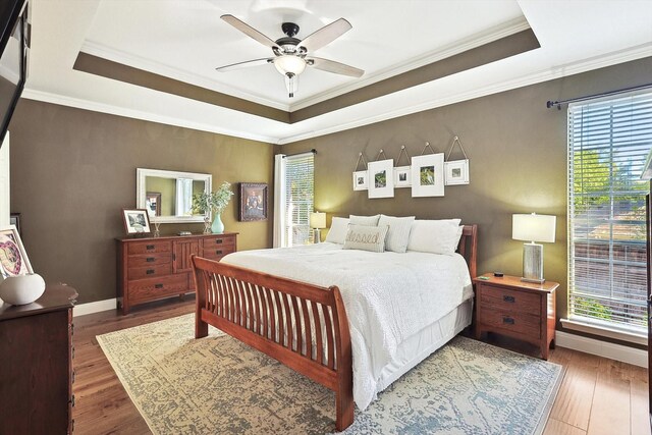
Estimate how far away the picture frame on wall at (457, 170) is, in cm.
374.0
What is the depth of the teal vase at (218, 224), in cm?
487.5
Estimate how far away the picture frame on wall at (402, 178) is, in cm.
424.2
